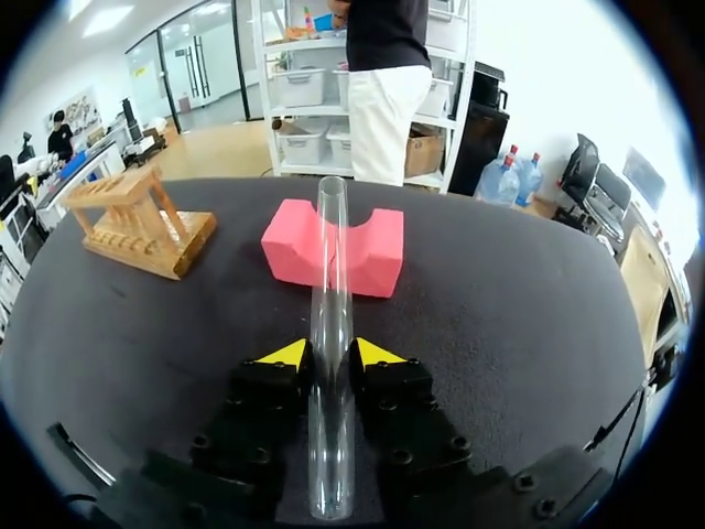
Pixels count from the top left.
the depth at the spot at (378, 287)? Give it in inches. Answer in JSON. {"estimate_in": 5.5}
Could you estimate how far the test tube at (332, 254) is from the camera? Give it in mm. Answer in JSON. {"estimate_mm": 140}
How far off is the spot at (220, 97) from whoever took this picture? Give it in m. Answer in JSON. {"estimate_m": 2.694}
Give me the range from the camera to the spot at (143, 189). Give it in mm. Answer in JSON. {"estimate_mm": 105}
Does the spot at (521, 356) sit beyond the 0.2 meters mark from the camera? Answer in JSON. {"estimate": false}
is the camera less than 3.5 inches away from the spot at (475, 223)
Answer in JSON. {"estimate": false}
